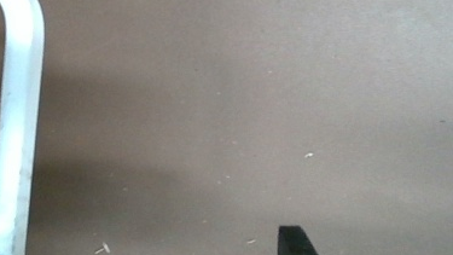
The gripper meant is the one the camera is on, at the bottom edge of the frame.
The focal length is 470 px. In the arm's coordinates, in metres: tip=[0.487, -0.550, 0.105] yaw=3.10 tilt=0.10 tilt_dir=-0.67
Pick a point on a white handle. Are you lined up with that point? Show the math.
White handle: pixel (24, 22)
Spot straight below the gripper: (167, 172)
Gap right in the picture ≈ -0.026 m
Gap up in the picture ≈ 0.078 m
Picture right, in the arm's axes = (cos(yaw), sin(yaw)) = (cos(3.10), sin(3.10)) = (-0.999, 0.042)
Picture up, in the arm's axes = (-sin(yaw), cos(yaw)) = (-0.042, -0.999)
Move = gap right × picture right + gap up × picture up = -0.026 × (-0.999, 0.042) + 0.078 × (-0.042, -0.999) = (0.023, -0.079) m
Target = tip + move = (0.487, -0.550) + (0.023, -0.079) = (0.510, -0.629) m
Length of the move = √(0.023² + (-0.079)²) = 0.082 m
Lined up (within 0.02 m)? 0.082 ≥ 0.02, so no
